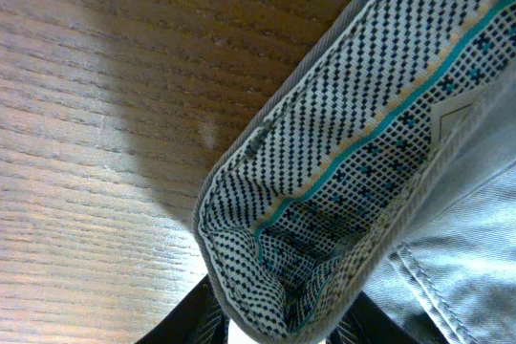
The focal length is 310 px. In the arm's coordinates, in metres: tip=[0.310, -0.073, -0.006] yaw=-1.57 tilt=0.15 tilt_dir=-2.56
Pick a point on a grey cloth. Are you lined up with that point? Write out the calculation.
Grey cloth: at (483, 259)
Spot straight below the gripper: (272, 278)
Error right in the image ≈ 0.063 m
Error up in the image ≈ 0.008 m
Image right, in the arm's axes = (cos(yaw), sin(yaw)) = (cos(-1.57), sin(-1.57)) = (0.001, -1.000)
Image up, in the arm's axes = (-sin(yaw), cos(yaw)) = (1.000, 0.001)
Move = error right × image right + error up × image up = 0.063 × (0.001, -1.000) + 0.008 × (1.000, 0.001) = (0.008, -0.063) m
Target = tip + move = (0.310, -0.073) + (0.008, -0.063) = (0.318, -0.136) m
Length of the move = √(0.008² + (-0.063)²) = 0.064 m
Lined up (within 0.02 m)? 0.064 ≥ 0.02, so no
